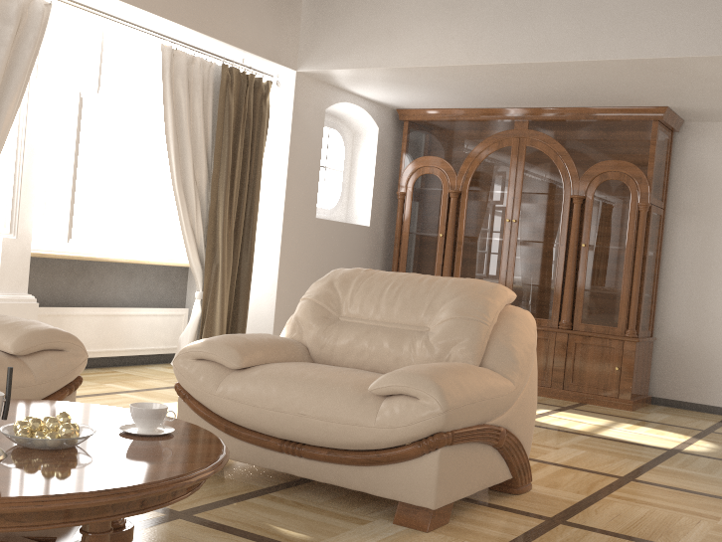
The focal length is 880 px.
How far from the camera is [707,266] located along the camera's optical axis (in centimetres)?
688

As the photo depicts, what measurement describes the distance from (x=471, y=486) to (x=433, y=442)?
0.38 m

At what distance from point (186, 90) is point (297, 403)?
3.21 metres

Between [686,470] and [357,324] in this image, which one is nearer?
[357,324]

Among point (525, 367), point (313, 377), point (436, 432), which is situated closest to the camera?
point (436, 432)

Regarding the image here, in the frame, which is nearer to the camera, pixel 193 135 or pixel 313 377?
pixel 313 377

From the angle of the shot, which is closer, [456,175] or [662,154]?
[662,154]

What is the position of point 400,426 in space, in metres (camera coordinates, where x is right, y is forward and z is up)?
(0.14, 3.10, -0.55)

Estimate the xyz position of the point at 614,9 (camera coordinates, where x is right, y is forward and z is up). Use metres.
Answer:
(1.54, 5.35, 1.60)

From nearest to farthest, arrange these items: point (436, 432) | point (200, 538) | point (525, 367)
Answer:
point (200, 538), point (436, 432), point (525, 367)

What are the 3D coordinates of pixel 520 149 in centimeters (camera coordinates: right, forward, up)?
(131, 718, 99)

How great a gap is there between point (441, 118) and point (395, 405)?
15.7ft

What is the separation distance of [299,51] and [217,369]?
11.9ft

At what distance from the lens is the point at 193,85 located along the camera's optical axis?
6.03 meters

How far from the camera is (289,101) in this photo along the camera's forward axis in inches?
262

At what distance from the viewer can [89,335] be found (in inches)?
244

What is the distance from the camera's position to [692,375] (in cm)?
690

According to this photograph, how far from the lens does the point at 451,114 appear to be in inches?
295

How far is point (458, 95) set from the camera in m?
6.93

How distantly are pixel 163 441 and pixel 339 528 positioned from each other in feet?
2.94

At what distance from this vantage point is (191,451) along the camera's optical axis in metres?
2.31

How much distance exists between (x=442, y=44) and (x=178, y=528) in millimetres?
4056

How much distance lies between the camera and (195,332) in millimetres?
6165
